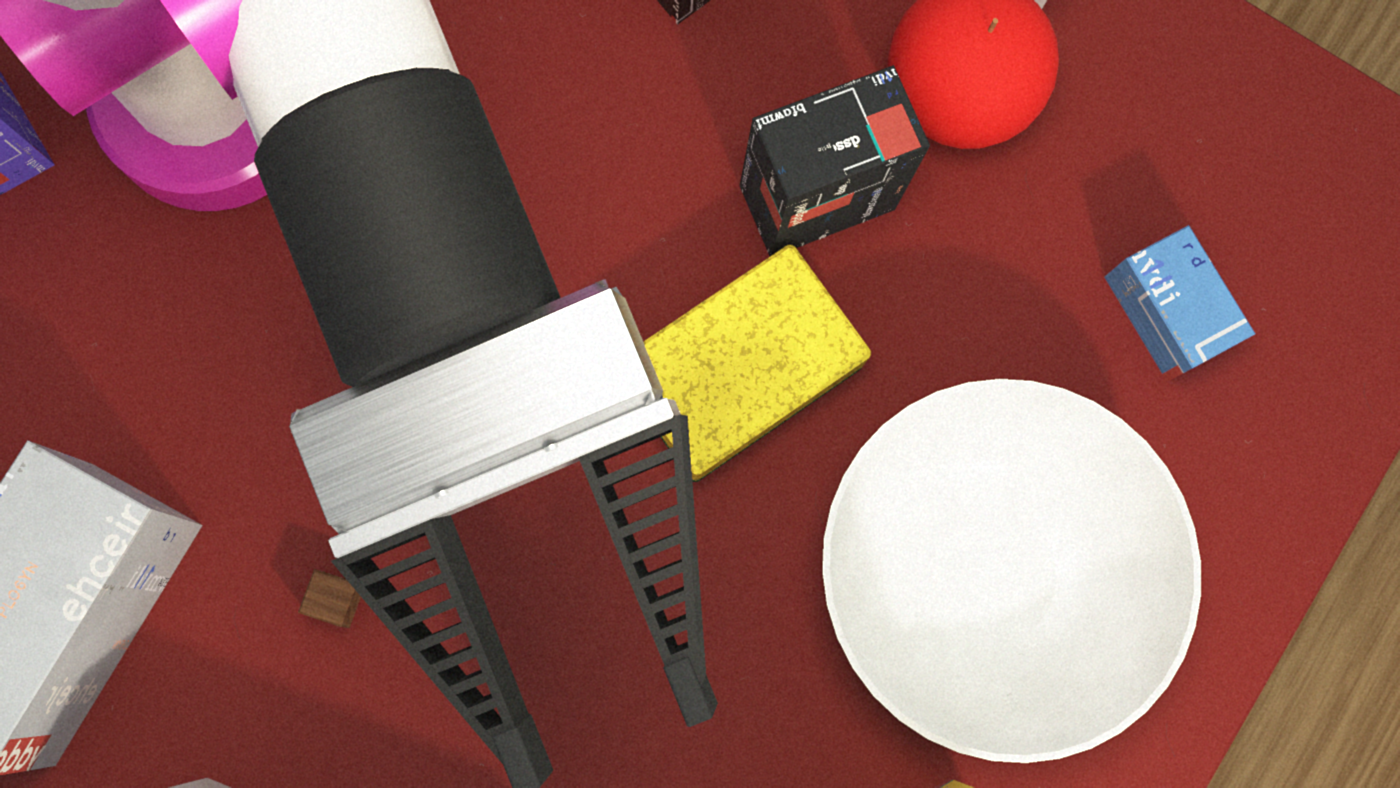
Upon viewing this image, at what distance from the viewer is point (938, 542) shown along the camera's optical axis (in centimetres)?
70.0

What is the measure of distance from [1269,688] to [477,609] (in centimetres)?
116.6

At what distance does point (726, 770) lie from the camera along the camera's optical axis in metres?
0.681

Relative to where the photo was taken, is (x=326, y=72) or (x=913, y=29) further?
(x=913, y=29)

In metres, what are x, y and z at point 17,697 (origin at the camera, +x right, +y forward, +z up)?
(-0.284, 0.603, -0.126)

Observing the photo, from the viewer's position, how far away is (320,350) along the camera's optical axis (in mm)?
711

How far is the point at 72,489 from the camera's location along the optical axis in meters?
0.619

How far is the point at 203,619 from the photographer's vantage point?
68.5cm

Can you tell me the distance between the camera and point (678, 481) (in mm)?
405

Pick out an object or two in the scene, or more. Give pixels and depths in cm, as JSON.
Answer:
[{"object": "box", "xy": [831, 160], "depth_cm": 63.9}, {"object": "cube", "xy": [330, 599], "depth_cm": 66.8}]

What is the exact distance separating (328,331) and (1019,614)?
40.6 centimetres

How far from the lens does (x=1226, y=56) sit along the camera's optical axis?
0.757 metres

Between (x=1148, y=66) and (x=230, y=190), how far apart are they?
0.468 m

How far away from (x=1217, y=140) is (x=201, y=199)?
0.512 m

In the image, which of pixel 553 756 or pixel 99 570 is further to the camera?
pixel 553 756

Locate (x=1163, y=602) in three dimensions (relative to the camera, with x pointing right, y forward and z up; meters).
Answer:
(0.213, 0.666, -0.096)

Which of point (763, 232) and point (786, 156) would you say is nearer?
point (786, 156)

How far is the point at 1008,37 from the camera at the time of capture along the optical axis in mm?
673
